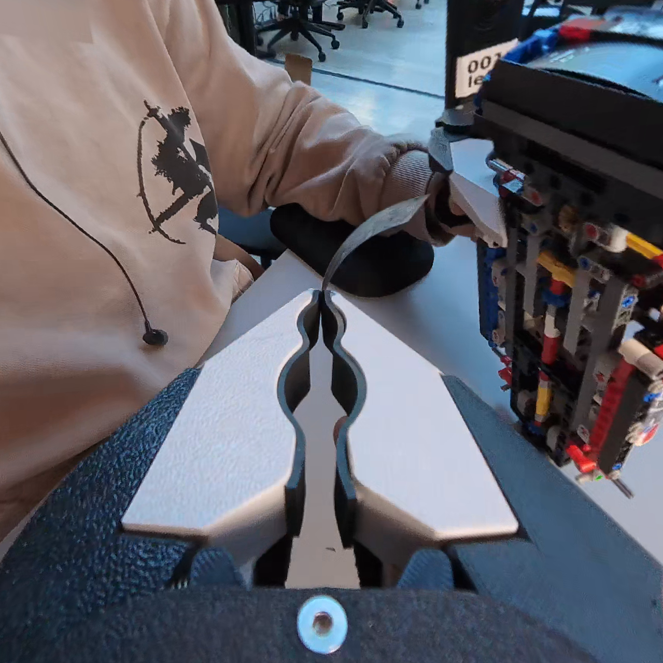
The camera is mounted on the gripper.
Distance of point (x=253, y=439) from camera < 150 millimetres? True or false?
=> true
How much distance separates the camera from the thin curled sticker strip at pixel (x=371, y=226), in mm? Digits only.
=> 170
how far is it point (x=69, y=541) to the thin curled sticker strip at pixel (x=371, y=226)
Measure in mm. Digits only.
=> 142
